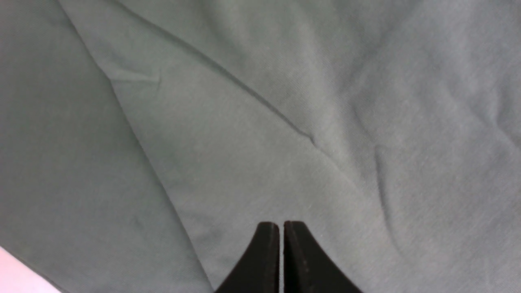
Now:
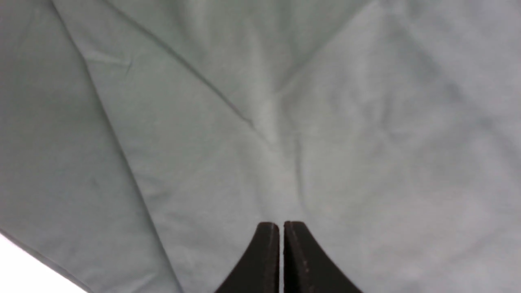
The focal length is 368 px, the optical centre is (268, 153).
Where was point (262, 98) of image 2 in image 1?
[323, 104]
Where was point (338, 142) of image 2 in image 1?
[433, 153]
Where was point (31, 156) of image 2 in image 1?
[67, 197]
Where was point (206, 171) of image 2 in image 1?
[260, 202]
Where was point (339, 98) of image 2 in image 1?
[430, 92]
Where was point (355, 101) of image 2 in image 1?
[454, 94]
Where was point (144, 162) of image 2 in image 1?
[187, 196]
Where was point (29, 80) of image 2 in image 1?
[56, 112]
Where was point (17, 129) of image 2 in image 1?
[50, 168]
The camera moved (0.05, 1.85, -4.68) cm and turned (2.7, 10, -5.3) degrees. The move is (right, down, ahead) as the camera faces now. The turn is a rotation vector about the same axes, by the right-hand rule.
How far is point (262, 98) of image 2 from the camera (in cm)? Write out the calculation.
In image 1: (323, 104)
Lens distortion: small
Corrected for the turn = (323, 104) rotated by (-2.7, -10, 5.3) degrees = (262, 124)
Disparity in y = 124 - 98 = 26 px
Pixels from centre = 124 - 153 = -29 px
Depth = (focal length · move down - pixels from centre · move ahead) / disparity = (368 · 1.85 - (-29) · (-4.68)) / 26 = (680.8 - 135.72) / 26 = 545.08 / 26 = 21.0 cm
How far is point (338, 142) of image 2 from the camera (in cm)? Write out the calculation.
In image 1: (433, 153)
Lens distortion: small
Corrected for the turn = (433, 153) rotated by (-2.7, -10, 5.3) degrees = (360, 181)
Disparity in y = 181 - 142 = 39 px
Pixels from centre = 181 - 153 = 28 px
Depth = (focal length · move down - pixels from centre · move ahead) / disparity = (368 · 1.85 - 28 · (-4.68)) / 39 = (680.8 - (-131.04)) / 39 = 811.84 / 39 = 20.8 cm
